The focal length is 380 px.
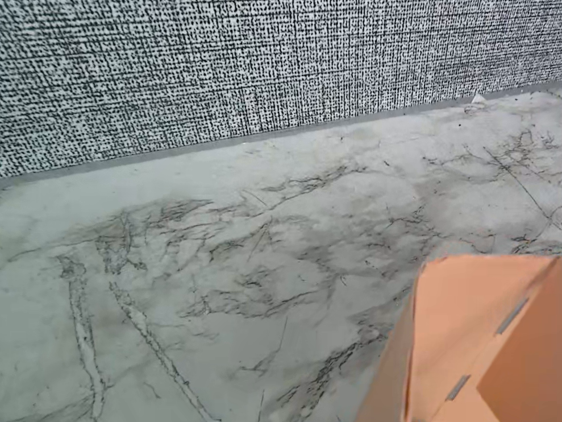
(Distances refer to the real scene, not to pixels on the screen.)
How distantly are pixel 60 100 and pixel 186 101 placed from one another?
95 millimetres

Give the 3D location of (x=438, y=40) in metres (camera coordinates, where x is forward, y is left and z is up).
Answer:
(0.422, -0.182, 0.185)

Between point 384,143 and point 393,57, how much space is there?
0.357ft

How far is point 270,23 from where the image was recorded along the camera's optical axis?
1.260 feet

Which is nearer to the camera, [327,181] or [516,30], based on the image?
[327,181]

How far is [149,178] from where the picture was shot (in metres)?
0.364

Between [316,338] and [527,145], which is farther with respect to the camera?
[527,145]

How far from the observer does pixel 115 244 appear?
0.324 m

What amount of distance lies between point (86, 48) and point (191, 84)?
78 millimetres

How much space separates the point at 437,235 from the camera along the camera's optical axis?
0.991ft

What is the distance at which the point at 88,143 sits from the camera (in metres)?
0.416

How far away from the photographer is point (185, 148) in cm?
38.5

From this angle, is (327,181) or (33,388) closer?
(33,388)

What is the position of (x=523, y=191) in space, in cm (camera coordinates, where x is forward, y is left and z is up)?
(32.5, -23.3, 1.9)

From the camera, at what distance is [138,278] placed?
302 millimetres

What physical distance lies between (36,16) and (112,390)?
0.865 feet

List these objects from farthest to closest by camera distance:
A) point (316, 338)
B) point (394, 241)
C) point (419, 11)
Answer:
point (419, 11) → point (394, 241) → point (316, 338)

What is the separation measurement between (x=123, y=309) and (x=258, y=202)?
12.1 cm

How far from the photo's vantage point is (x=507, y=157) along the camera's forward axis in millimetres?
356

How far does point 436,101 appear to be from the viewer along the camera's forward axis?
1.386ft

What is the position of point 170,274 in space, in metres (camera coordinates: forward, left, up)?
(0.302, 0.074, -0.044)

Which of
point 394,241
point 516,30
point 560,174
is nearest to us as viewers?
point 394,241

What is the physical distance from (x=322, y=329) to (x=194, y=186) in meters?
0.166
